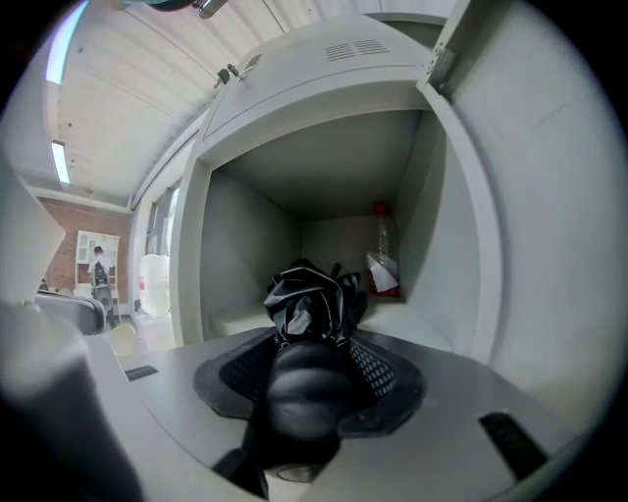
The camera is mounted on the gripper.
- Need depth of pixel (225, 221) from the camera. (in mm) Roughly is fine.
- 188 millimetres
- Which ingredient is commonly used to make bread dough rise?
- Yeast
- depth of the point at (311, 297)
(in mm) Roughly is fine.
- 95 millimetres
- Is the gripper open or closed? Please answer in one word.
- Open
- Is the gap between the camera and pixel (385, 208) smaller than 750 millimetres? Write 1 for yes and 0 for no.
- 1
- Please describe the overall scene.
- A wide-angle view looks into a pale grey metal compartment whose door stands open to the right. A clear bottle with a red cap stands inside, and a bundled black item lies near the black gripper in the foreground. To the left, a bright room with a brick wall and ceiling lights can be seen.
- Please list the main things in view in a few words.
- Metal locker, bottle, black folded item, black gripper
